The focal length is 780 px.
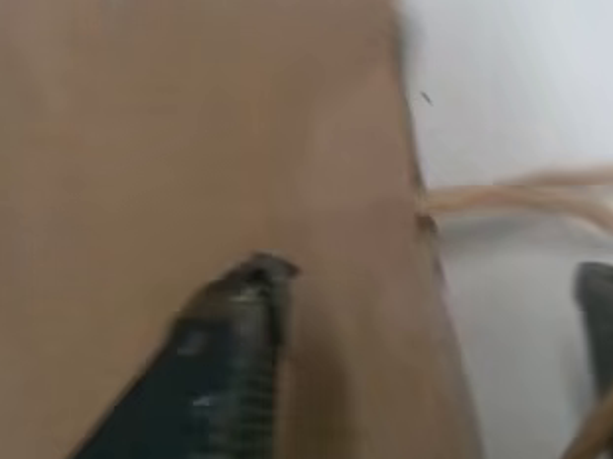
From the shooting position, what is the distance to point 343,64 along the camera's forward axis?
140mm

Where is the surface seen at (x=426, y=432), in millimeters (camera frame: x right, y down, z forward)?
(17, 28, 107)

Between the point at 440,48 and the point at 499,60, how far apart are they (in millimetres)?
12

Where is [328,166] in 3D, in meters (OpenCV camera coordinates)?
(0.004, -0.010, 0.129)

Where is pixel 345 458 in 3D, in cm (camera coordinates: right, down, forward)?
(0.5, 3.0, 10.2)

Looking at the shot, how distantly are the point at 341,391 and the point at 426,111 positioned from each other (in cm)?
6.0

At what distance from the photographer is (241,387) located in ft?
0.237

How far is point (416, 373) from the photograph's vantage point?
113 mm

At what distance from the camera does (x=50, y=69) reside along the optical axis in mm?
128

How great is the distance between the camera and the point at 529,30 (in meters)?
0.149

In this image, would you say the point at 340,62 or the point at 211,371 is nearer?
the point at 211,371

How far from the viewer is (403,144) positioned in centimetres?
13.9

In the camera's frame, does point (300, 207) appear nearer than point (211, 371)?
No

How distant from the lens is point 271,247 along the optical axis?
11.7 centimetres

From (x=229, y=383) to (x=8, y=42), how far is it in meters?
0.083

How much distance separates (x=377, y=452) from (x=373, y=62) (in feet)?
0.240

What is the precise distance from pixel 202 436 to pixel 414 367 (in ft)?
0.174

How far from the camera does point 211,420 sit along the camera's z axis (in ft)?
0.223

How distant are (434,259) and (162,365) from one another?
0.061m

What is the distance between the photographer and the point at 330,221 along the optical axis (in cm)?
12.3
